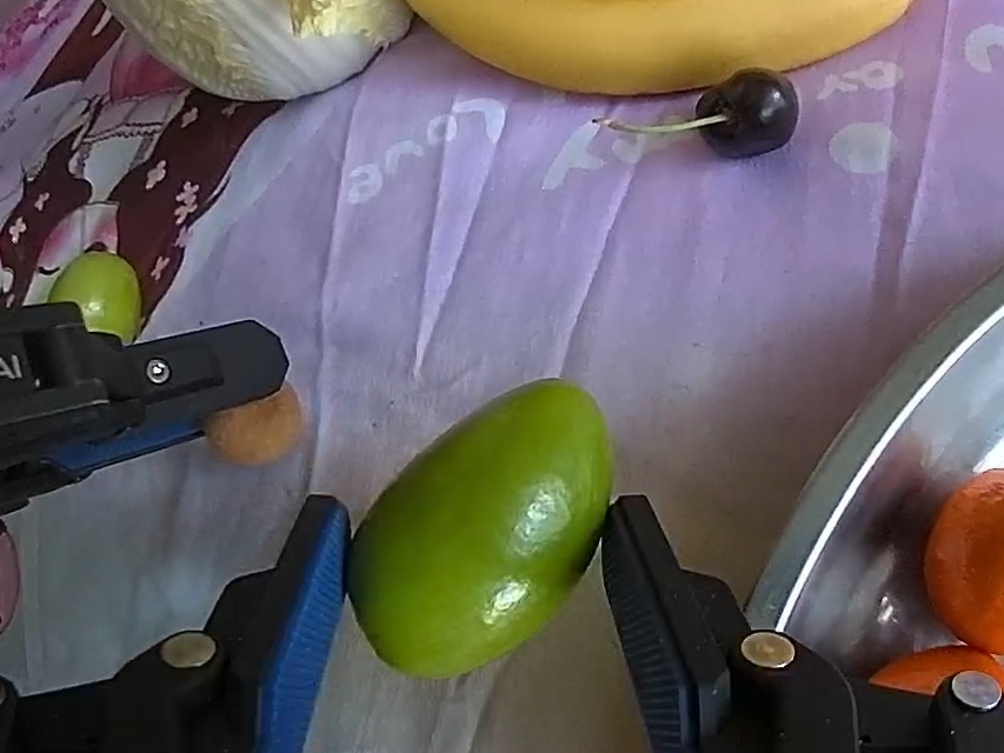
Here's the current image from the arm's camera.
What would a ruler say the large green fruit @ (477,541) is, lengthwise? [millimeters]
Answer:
51 mm
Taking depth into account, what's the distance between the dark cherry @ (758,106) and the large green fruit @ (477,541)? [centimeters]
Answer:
12.4 cm
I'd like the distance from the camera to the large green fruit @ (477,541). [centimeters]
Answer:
10.4 cm
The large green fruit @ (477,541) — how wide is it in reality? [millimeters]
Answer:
33 mm
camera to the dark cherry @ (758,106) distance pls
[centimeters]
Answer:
16.1 cm
